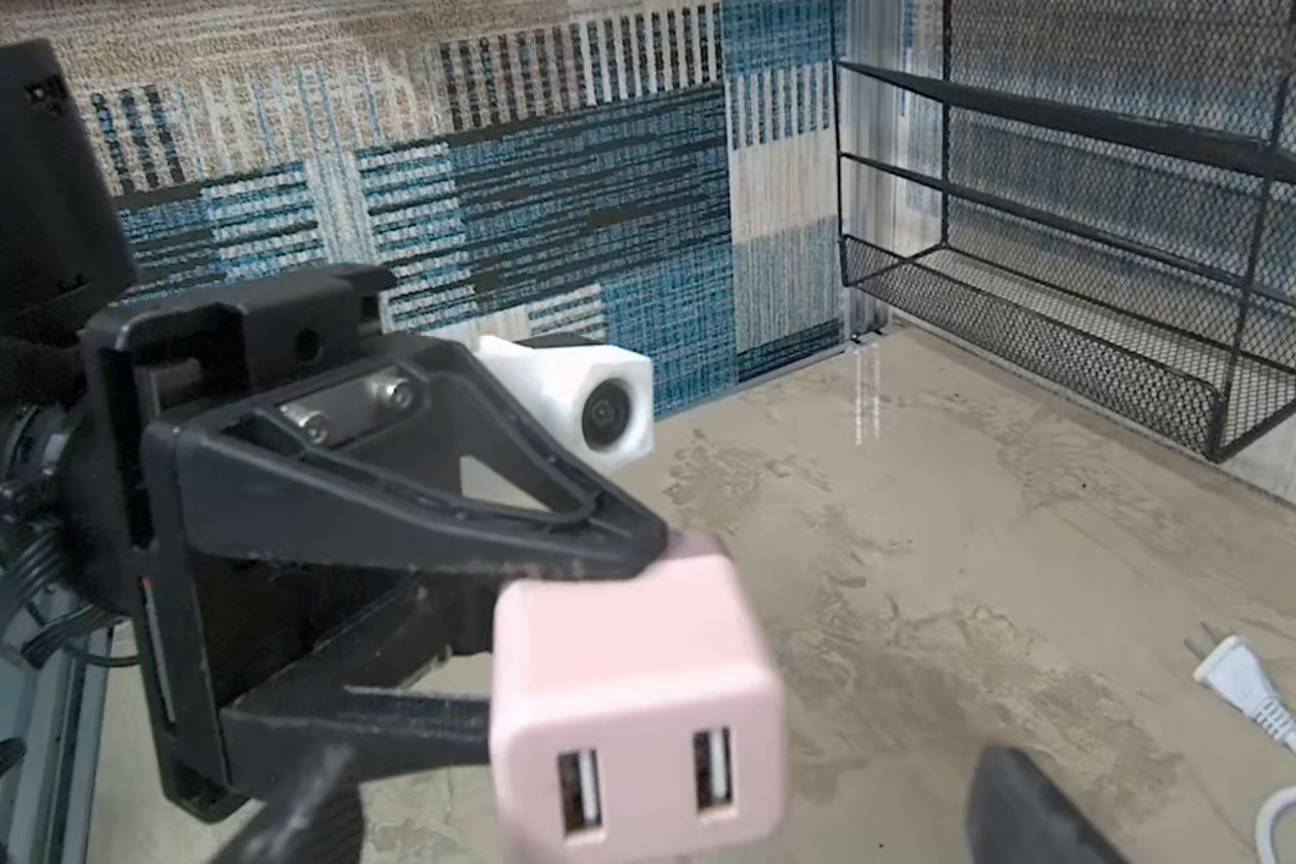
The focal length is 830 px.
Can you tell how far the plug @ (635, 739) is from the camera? 4.3 in
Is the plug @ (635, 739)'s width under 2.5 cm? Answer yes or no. no
